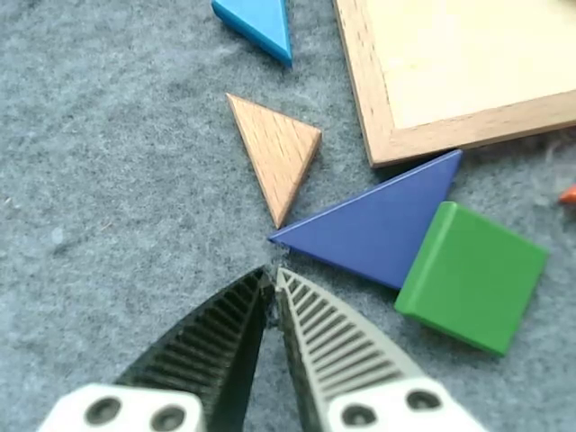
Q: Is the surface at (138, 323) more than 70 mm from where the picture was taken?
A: yes
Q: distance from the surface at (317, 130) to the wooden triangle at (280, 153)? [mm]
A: 14 mm
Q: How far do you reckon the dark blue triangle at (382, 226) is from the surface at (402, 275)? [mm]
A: 16 mm
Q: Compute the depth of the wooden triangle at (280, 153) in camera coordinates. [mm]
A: 132 mm
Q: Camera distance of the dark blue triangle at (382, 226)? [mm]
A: 126 mm
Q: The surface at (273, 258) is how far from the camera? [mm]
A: 138 mm
